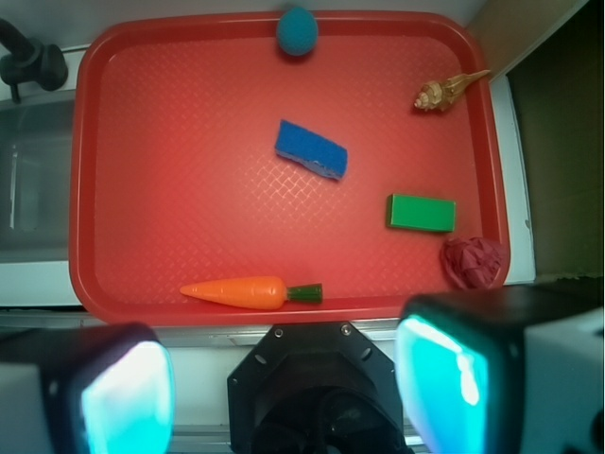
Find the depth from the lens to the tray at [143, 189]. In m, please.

0.280 m

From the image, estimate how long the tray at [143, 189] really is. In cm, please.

38.8 cm

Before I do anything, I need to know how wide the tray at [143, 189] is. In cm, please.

24.7 cm

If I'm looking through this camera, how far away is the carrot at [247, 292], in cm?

26.0 cm

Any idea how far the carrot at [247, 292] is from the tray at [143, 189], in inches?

5.3 in

